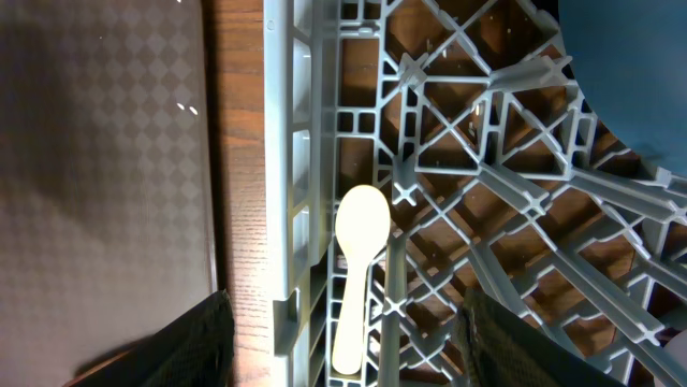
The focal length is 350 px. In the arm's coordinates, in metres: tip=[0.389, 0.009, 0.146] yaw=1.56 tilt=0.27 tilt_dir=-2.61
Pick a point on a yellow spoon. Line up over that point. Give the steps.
Yellow spoon: pixel (363, 219)
Where the gripper would land: (368, 214)
Gap right in the image ≈ -0.003 m
Gap up in the image ≈ -0.004 m
Image right, in the arm's axes = (cos(yaw), sin(yaw)) = (cos(1.56), sin(1.56)) = (0.011, 1.000)
Image up, in the arm's axes = (-sin(yaw), cos(yaw)) = (-1.000, 0.011)
Move = gap right * image right + gap up * image up = -0.003 * (0.011, 1.000) + (-0.004) * (-1.000, 0.011) = (0.004, -0.003) m
Target = tip + move = (0.389, 0.009) + (0.004, -0.003) = (0.393, 0.006) m
Length of the move = sqrt(0.004^2 + (-0.003)^2) = 0.005 m
Lined up to begin with (within 0.02 m)? 0.005 < 0.02, so yes
